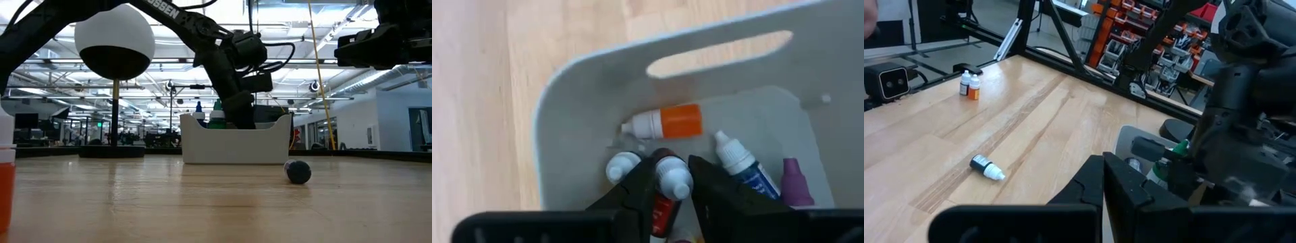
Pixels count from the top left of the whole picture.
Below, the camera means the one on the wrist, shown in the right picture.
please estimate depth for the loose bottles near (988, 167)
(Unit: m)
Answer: About 0.278 meters from the camera.
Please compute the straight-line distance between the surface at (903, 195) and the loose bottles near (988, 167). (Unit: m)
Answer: About 0.088 meters apart.
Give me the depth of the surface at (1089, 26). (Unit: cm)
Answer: Depth: 252.8 centimeters.
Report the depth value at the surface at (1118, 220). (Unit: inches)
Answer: Close to 3.1 inches.
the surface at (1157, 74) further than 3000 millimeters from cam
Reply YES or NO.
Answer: NO.
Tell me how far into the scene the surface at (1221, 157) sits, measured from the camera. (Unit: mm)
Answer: That's 208 millimeters.
